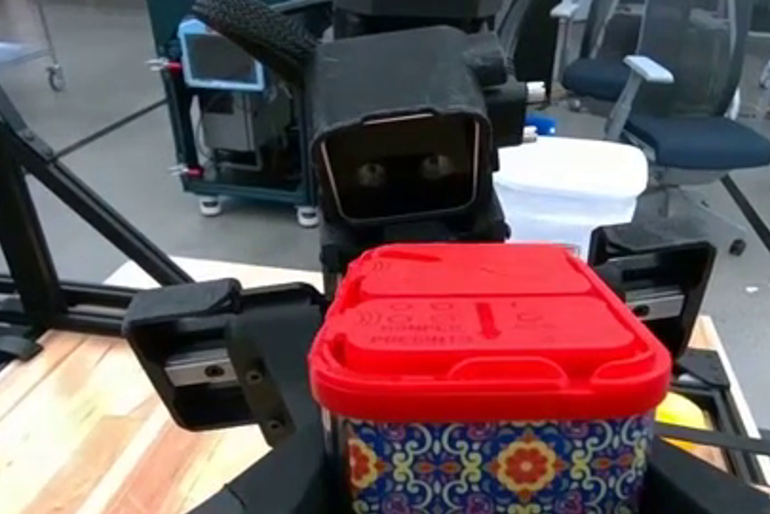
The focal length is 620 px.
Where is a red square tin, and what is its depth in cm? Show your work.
Location: (491, 370)
Opposite edges: (345, 458), (645, 458)
Size in the image = 645 - 345 = 300 px
Physical size ~ 3.8 cm
Depth = focal length * physical size / size in the image = 620 * 3.8 / 300 = 7.9 cm
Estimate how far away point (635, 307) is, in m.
0.195
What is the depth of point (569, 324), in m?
0.081
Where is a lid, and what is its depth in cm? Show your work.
Location: (480, 332)
Opposite edges: (320, 333), (649, 333)
Size in the image = 649 - 320 = 329 px
Physical size ~ 4.3 cm
Depth = focal length * physical size / size in the image = 620 * 4.3 / 329 = 8.1 cm
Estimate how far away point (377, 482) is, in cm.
7.8
